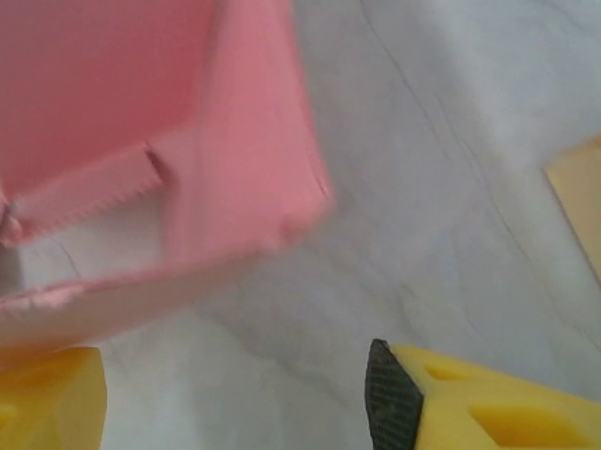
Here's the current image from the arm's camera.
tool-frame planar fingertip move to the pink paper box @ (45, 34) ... 24 mm left and 58 mm up
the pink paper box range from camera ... 67 mm
